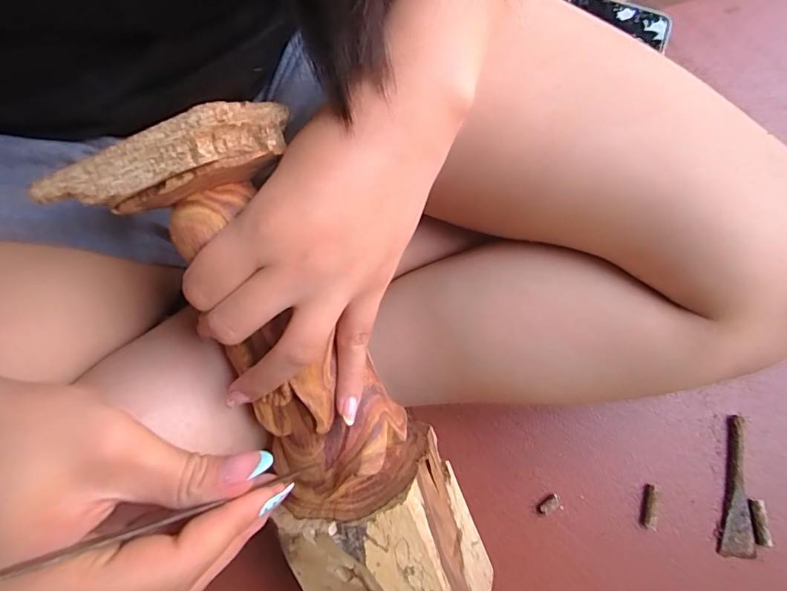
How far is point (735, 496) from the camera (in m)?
0.35
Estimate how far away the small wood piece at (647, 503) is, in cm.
34.5
